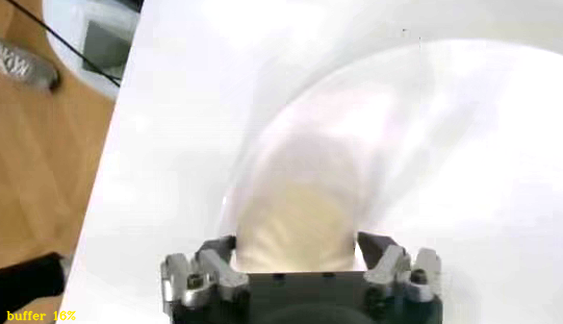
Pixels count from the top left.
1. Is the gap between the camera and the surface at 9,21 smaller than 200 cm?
yes
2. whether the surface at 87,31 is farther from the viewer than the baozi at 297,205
yes
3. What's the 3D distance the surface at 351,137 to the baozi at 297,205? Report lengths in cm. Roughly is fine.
6
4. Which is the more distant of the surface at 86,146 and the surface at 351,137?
surface at 86,146
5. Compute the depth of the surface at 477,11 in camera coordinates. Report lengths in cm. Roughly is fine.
24
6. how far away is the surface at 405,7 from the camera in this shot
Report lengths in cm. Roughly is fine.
24
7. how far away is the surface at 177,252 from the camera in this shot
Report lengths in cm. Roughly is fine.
27
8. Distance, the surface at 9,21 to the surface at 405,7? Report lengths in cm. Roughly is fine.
138
